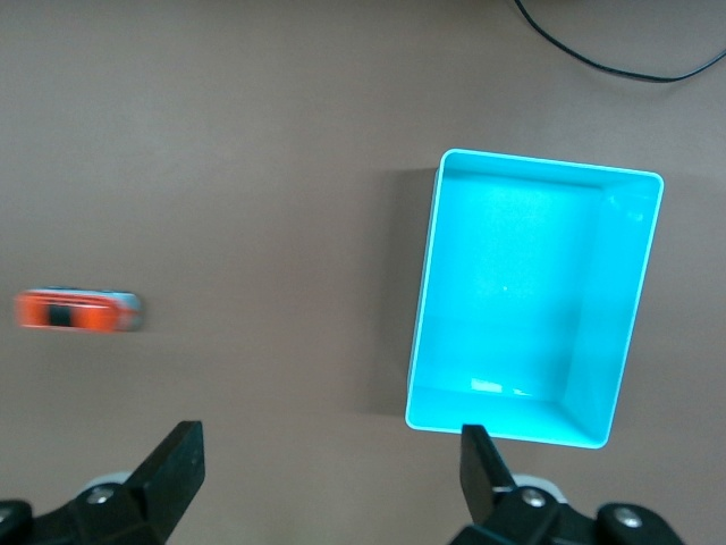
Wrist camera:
Would the spot at [389, 485] be more than 30 centimeters from the camera in this shot? (Y/N) Y
What distance separates the bus @ [77, 312] from the camera? 54.9 centimeters
Depth of the spot at [700, 452] from the viewer? 61.7 centimeters
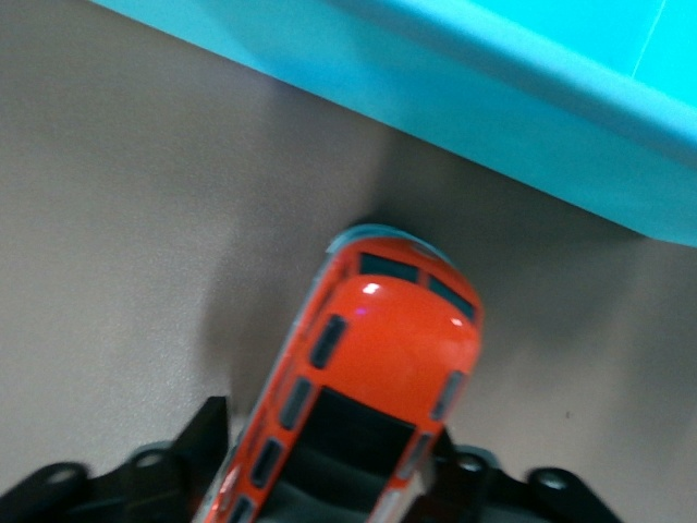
Would the bus @ [381, 371] be more than 20 centimeters from the camera in this shot? (Y/N) N
What distance separates the spot at [15, 303] from the camera? 15.3 centimeters
Depth of the spot at [134, 283] from the viewer? 15.5 centimeters
